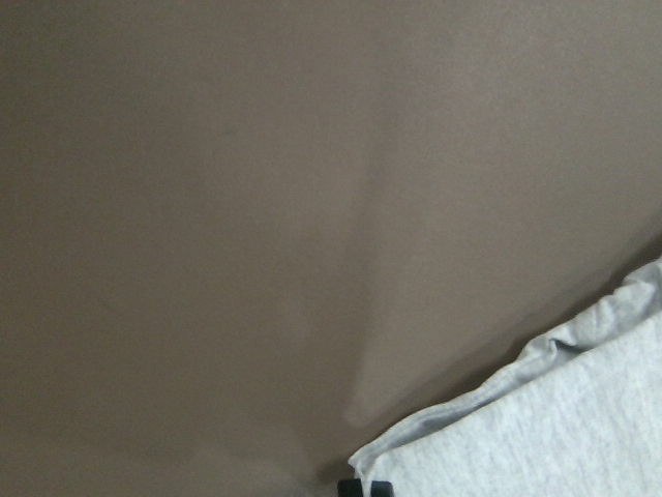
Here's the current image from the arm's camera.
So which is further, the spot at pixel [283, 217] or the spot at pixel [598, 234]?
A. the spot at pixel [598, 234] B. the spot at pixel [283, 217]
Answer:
A
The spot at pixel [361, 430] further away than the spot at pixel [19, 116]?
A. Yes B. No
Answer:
A
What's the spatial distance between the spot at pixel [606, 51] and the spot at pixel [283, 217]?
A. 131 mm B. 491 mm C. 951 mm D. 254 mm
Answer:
A
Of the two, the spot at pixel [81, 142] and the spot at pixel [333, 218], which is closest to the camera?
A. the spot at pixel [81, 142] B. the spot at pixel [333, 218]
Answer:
A
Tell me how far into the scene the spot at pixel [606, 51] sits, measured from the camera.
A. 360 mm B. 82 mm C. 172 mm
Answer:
C
